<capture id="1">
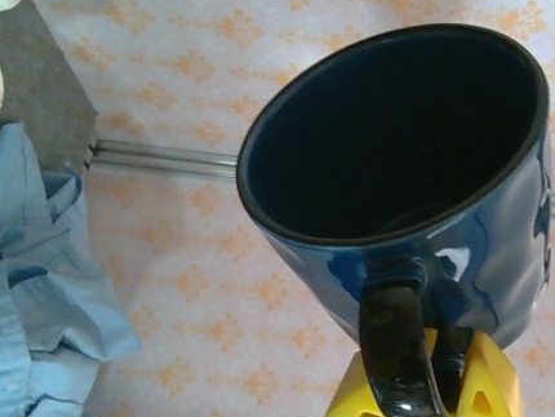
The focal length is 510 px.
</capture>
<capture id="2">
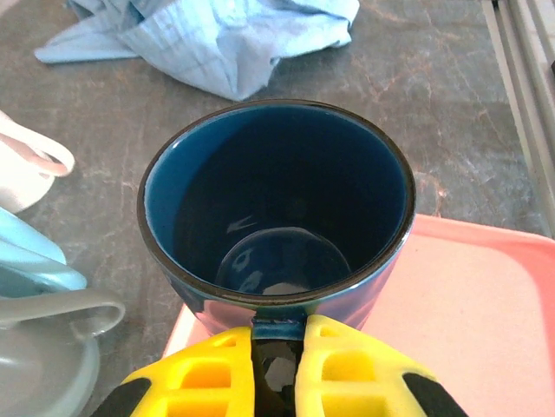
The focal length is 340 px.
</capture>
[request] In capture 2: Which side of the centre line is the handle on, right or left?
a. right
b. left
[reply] b
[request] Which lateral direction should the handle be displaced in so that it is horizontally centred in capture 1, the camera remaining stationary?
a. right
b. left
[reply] b
